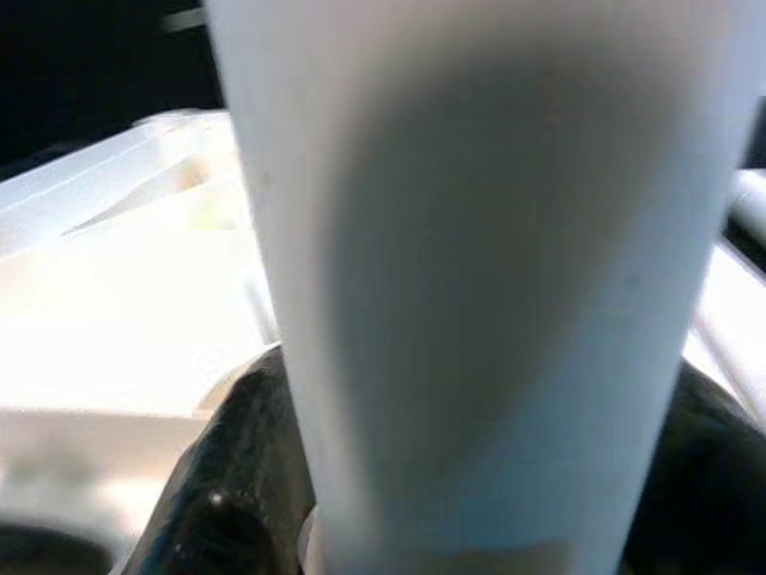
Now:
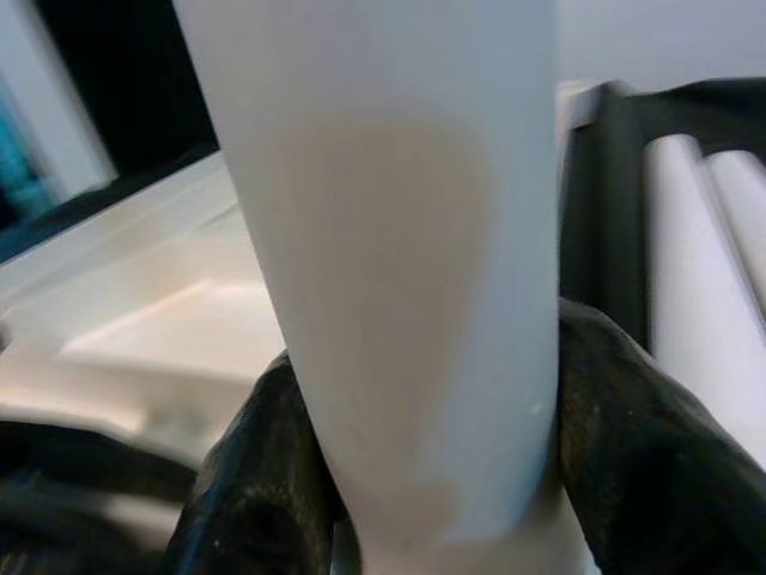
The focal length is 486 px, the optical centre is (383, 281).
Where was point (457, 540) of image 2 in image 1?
out of view
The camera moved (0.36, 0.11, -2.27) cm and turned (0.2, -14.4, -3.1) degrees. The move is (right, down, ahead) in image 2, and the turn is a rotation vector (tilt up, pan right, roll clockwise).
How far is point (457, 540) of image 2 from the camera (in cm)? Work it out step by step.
Match in image 1: out of view, so can't triangulate
Depth ≈ 6.5 cm
